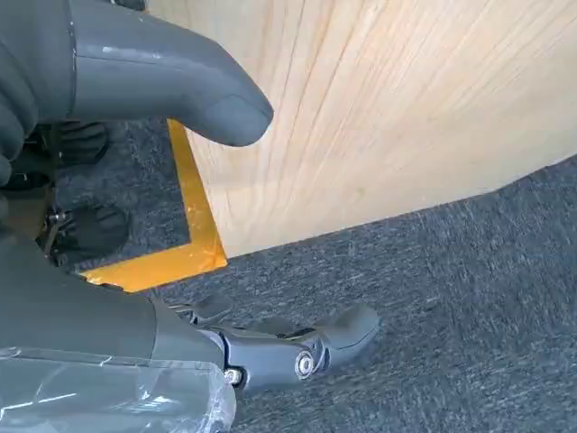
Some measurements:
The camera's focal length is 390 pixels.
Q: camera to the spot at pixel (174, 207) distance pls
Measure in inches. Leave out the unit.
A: 28.0
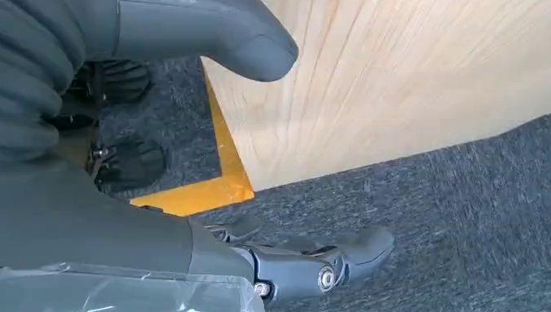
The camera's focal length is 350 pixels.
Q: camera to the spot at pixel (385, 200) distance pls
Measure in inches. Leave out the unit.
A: 27.3
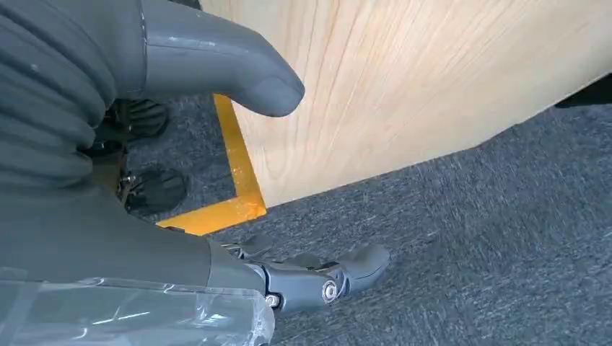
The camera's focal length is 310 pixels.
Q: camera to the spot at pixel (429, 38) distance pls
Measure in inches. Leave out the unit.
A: 9.0
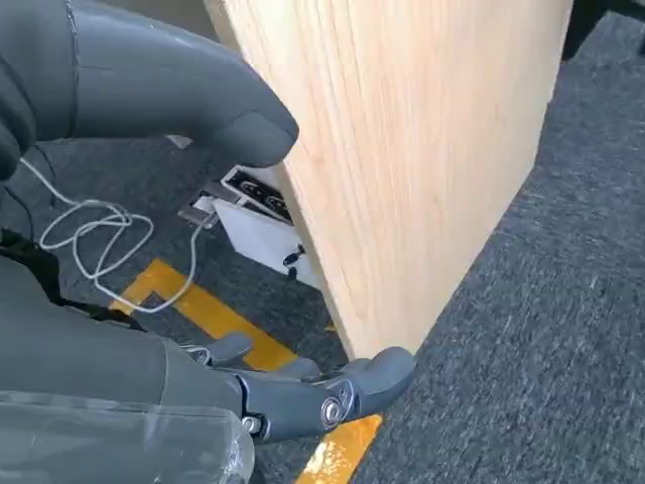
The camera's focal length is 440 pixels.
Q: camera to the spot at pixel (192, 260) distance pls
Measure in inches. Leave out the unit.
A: 32.6
